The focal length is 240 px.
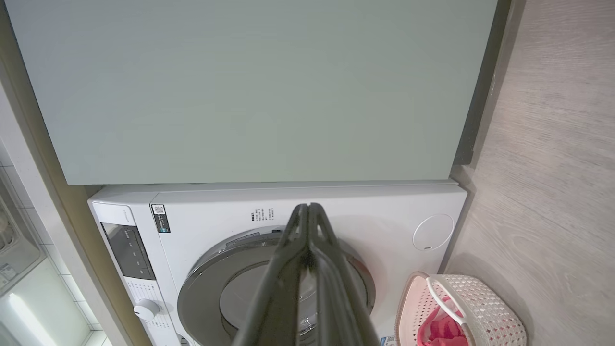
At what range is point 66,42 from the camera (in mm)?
344

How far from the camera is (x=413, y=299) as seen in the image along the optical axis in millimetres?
645

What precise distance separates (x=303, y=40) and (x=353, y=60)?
9.5cm

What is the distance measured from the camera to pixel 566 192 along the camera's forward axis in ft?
1.27

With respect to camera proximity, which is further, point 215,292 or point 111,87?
point 215,292

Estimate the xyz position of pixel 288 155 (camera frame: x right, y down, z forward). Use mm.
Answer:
(-41, -76, 477)

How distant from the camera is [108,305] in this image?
0.56 metres

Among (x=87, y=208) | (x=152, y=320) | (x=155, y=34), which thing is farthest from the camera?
(x=152, y=320)

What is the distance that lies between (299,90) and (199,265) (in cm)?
41.8

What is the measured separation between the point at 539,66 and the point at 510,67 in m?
0.07

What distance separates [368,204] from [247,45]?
1.296 ft

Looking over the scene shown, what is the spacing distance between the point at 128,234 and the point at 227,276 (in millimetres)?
232

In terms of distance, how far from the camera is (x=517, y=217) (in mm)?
480

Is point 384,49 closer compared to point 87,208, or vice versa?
point 384,49

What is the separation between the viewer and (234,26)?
1.229 feet

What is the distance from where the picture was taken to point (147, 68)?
37.9cm

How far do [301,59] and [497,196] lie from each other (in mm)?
518

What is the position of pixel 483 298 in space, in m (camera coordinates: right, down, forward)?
(0.379, 0.228, 0.496)

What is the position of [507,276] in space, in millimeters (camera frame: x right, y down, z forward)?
(438, 183, 502)

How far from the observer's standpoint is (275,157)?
0.47 m

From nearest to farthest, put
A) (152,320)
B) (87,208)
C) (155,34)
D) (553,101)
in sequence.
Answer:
1. (155,34)
2. (553,101)
3. (87,208)
4. (152,320)

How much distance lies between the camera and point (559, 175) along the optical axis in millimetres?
398

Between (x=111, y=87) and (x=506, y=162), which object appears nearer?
(x=111, y=87)
